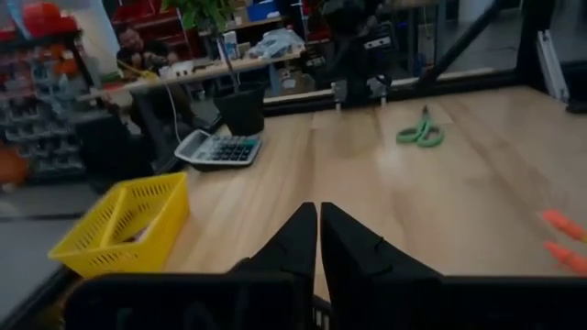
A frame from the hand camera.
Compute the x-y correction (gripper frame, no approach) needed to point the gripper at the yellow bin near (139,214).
247 millimeters to the left, 164 millimeters down
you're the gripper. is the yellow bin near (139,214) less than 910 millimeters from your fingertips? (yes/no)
Yes
